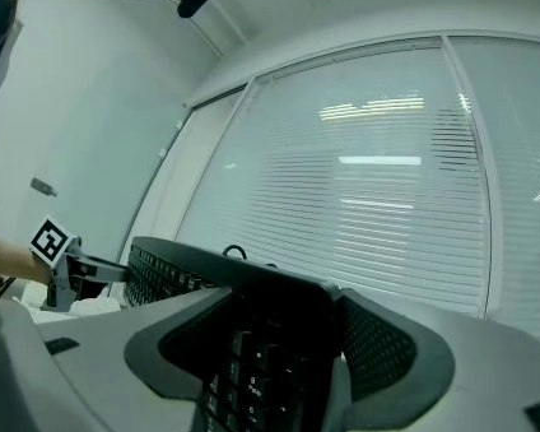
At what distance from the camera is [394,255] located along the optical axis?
0.429 metres

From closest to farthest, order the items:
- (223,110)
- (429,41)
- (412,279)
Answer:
(412,279)
(429,41)
(223,110)

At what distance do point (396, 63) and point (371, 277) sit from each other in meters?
0.941

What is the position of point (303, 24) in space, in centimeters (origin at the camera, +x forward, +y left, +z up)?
(117.5, -25.7, 165.4)

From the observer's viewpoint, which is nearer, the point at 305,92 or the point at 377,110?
the point at 377,110

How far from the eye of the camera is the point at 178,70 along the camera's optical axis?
5.123 feet

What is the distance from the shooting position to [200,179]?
3.420 ft

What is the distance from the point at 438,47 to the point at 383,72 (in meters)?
0.343

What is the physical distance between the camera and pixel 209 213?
0.897 metres

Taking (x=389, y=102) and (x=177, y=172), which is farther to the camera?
(x=177, y=172)

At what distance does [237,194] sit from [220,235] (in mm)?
189

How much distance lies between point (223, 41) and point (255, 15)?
20.19 inches

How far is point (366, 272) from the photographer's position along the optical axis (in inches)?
17.98

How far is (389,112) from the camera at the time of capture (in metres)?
0.563

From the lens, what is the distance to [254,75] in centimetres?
116.9

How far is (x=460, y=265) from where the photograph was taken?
32.4cm

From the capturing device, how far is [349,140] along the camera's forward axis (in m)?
0.622

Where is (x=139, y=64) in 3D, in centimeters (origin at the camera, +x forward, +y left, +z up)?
(126.5, 123.8, 132.9)

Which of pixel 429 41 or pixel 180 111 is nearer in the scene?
pixel 429 41

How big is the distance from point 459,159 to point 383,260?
37.0cm

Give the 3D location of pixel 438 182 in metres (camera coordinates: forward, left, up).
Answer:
(0.406, -0.462, 0.081)

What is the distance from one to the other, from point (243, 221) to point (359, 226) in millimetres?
437

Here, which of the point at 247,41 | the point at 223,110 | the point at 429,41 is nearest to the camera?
the point at 429,41
